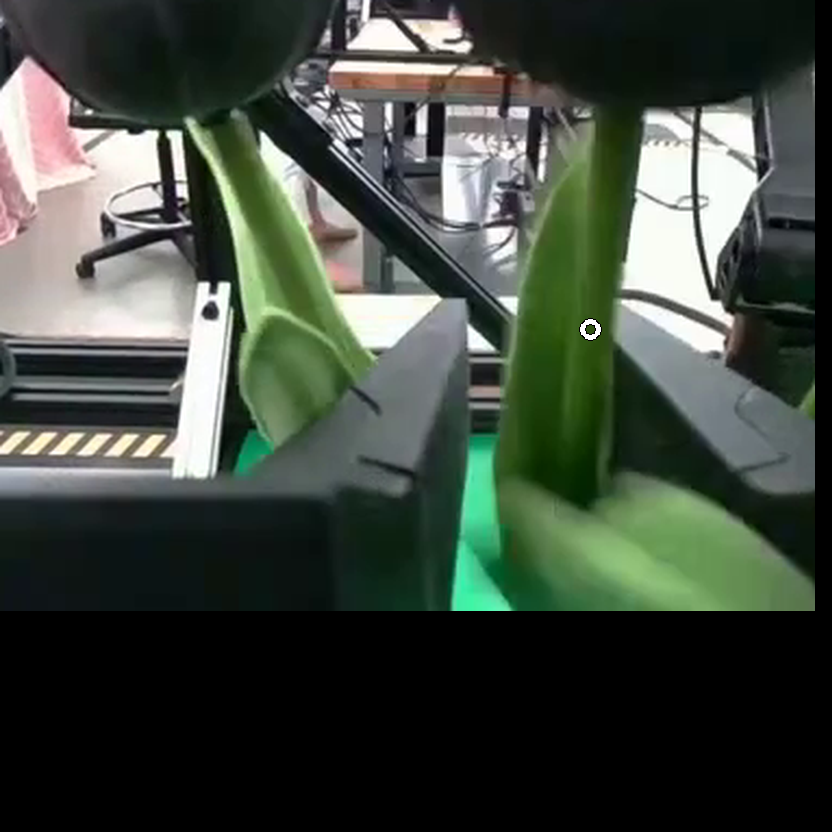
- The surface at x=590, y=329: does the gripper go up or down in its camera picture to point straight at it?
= up
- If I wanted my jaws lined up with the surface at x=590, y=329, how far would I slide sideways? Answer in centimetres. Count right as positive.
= 0.6
